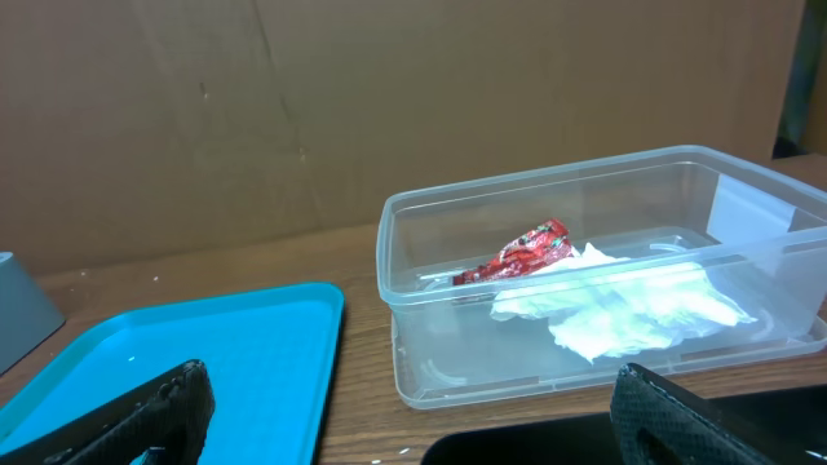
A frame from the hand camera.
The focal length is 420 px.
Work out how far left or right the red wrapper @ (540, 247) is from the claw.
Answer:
Should be 12.6 cm right.
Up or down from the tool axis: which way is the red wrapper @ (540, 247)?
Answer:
Go down.
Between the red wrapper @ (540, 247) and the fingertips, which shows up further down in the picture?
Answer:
In the picture, the fingertips appear further down.
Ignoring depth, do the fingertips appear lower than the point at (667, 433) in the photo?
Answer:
No.
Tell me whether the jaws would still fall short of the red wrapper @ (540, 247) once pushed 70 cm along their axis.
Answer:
No.
